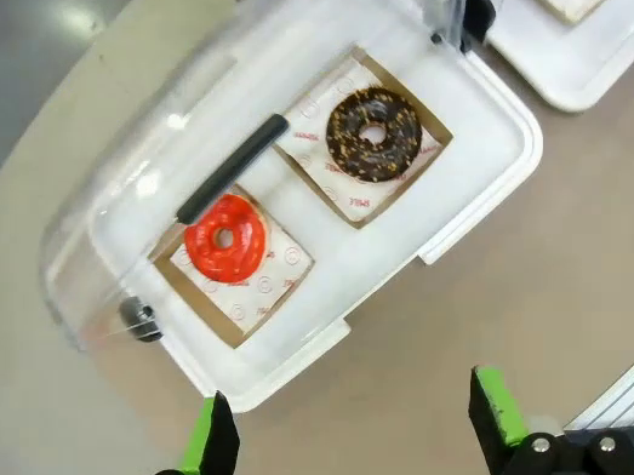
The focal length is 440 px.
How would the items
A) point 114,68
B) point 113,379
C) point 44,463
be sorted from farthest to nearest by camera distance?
point 44,463 > point 114,68 > point 113,379

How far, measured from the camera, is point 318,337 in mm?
436

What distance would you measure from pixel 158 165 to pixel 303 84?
0.21 metres

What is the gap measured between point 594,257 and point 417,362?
0.22m

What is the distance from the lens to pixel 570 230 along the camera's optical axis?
0.41 metres

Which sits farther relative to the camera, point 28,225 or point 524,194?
point 28,225

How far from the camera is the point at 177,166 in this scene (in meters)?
0.29

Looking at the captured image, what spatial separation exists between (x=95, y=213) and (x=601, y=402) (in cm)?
69.5

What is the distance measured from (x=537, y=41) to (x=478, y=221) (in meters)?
0.21

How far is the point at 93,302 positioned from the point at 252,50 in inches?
12.39

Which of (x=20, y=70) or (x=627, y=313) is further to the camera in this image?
(x=20, y=70)

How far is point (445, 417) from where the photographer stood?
43.7 cm

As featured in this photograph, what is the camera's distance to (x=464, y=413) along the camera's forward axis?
0.43 m

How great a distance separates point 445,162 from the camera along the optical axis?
1.390ft

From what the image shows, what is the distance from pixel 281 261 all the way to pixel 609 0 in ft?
1.60

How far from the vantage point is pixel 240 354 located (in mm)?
470

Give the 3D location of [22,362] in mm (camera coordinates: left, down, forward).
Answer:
(1290, 535, 1569)

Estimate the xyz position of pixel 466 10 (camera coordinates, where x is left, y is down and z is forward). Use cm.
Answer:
(-14.0, -21.5, 36.1)

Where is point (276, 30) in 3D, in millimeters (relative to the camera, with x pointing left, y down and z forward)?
(43, -230, 452)

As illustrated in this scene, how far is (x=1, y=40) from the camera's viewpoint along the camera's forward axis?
5.333 feet

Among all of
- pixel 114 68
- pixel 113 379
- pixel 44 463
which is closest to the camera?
pixel 113 379

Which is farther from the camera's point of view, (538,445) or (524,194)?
(524,194)

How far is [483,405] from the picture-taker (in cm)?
11.4
